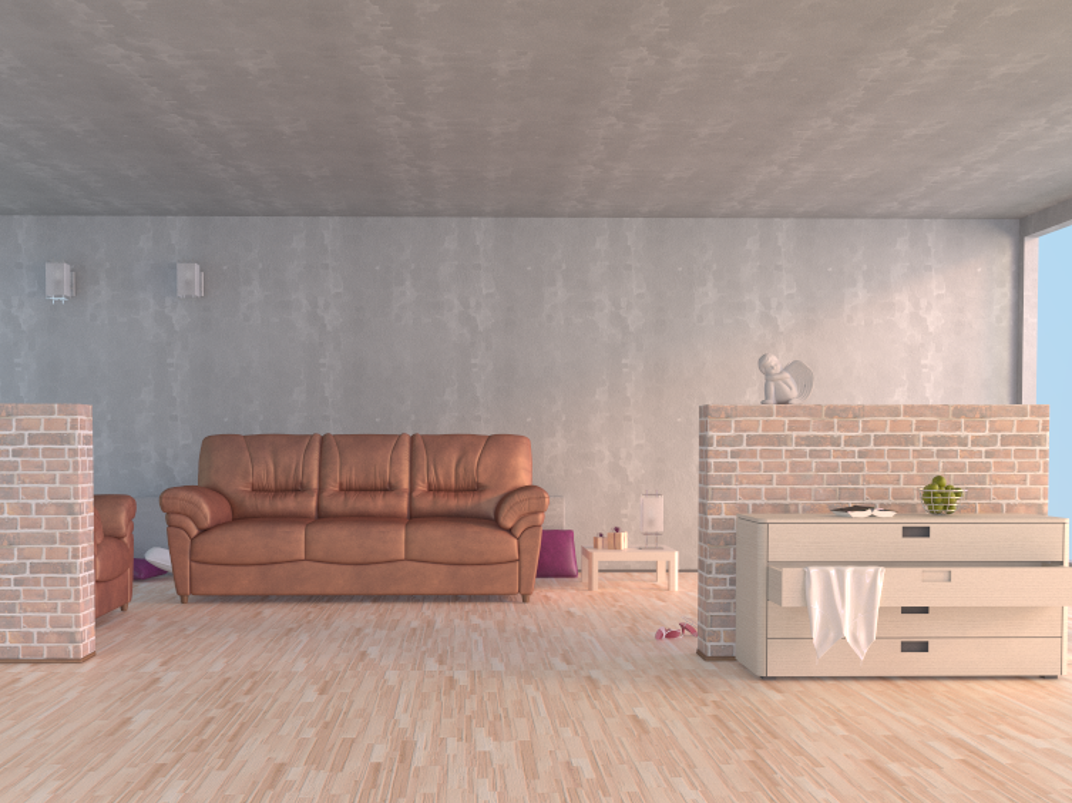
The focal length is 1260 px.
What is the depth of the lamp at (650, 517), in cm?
795.3
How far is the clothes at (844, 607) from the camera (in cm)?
455.2
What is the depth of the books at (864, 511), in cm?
491.6
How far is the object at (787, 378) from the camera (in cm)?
526.7
